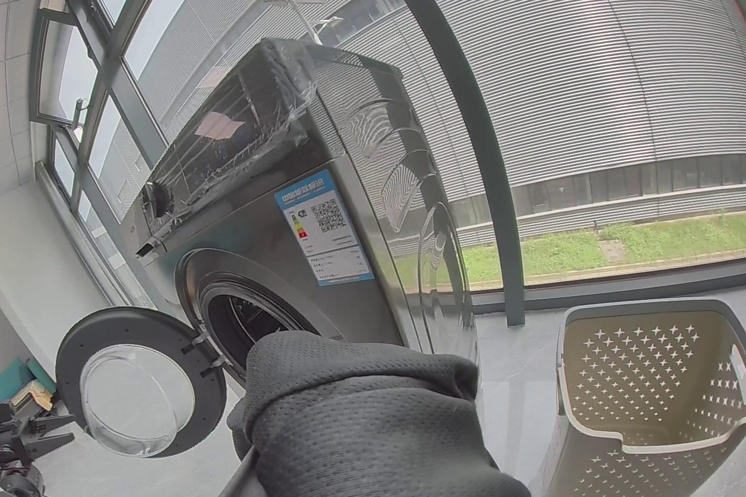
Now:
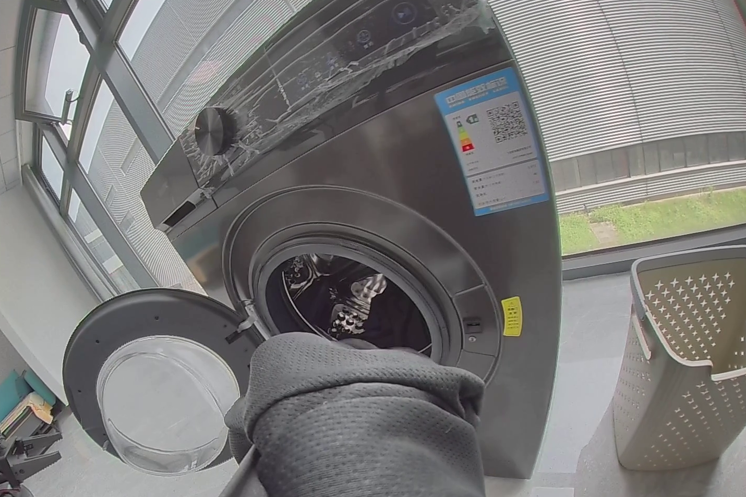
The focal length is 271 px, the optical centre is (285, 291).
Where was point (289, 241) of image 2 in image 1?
[215, 283]
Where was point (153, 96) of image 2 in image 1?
[154, 112]
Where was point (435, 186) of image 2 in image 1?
[288, 261]
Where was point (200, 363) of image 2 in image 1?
[160, 368]
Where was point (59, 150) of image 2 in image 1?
[70, 151]
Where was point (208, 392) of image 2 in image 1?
[166, 392]
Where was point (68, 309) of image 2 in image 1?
[74, 301]
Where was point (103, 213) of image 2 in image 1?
[109, 213]
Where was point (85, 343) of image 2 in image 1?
[72, 346]
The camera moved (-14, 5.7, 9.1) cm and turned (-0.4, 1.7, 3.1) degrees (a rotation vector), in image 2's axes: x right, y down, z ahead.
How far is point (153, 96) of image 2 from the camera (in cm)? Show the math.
Same point in image 1: (154, 112)
Lens distortion: too large to triangulate
Estimated depth ≈ 123.7 cm
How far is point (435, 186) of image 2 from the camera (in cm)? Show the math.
Same point in image 1: (288, 261)
Lens distortion: too large to triangulate
Estimated depth ≈ 21.3 cm
